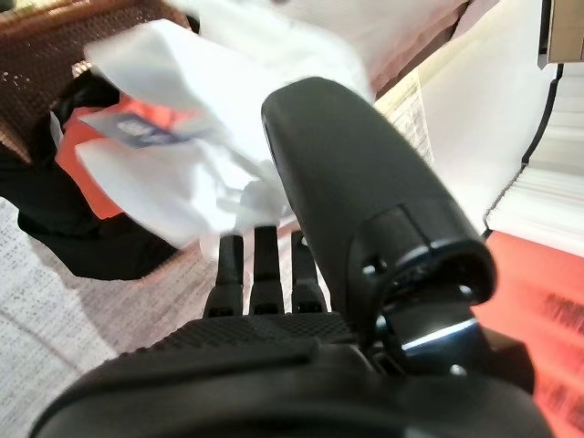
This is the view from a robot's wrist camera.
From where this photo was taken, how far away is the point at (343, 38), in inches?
14.8 in
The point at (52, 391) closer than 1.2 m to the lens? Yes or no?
yes
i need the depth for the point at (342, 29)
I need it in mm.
368 mm
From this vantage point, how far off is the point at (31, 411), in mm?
703 mm
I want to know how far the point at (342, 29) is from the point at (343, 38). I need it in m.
0.011 m
